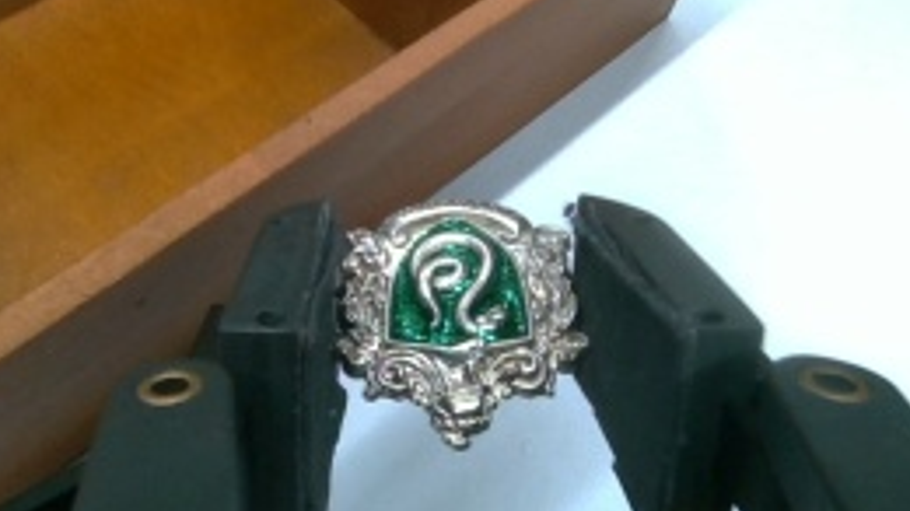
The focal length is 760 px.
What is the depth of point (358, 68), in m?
0.20
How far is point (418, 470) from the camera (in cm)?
15.1
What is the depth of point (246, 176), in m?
0.12
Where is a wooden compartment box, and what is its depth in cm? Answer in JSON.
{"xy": [50, 29], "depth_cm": 20.5}
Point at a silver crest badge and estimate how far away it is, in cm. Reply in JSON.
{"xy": [456, 302], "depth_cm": 8.7}
